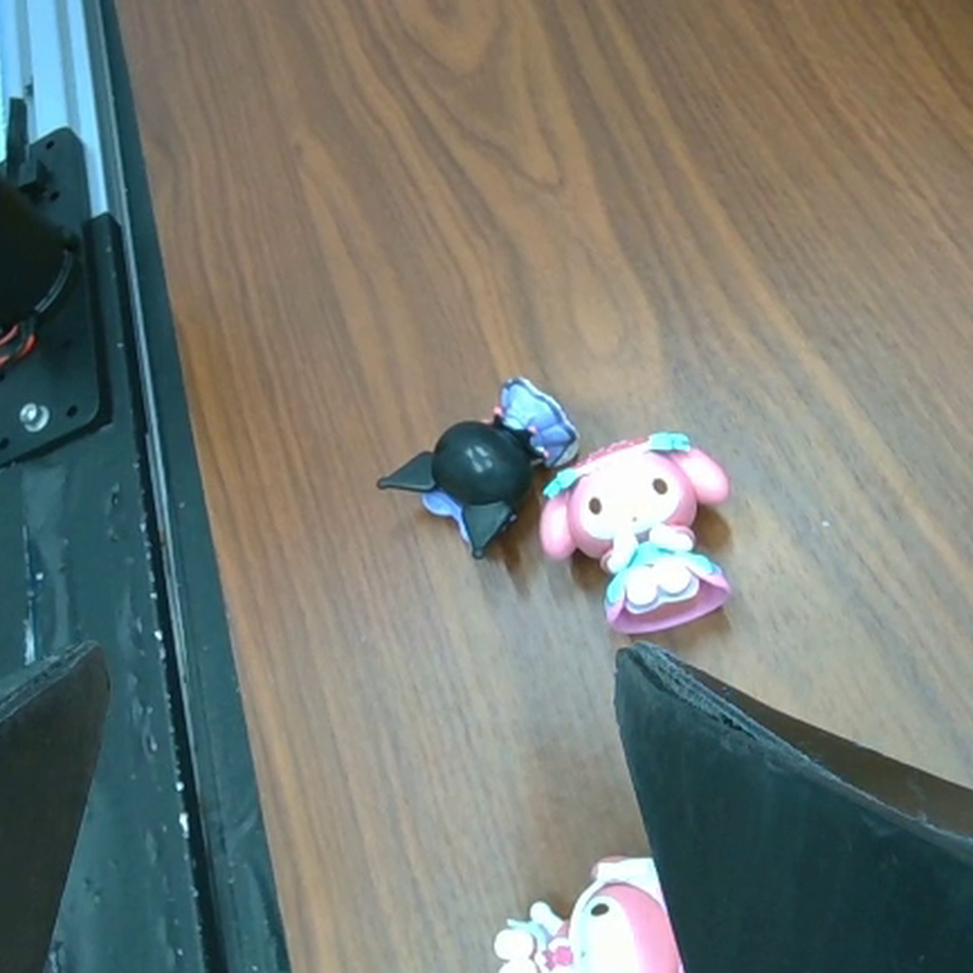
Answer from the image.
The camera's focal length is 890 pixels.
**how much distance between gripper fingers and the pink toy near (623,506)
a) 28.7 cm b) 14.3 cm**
b

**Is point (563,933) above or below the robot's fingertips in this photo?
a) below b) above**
a

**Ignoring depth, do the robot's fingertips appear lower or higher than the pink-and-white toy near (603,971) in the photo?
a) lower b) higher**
b

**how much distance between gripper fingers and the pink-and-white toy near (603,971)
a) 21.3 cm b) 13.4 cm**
b

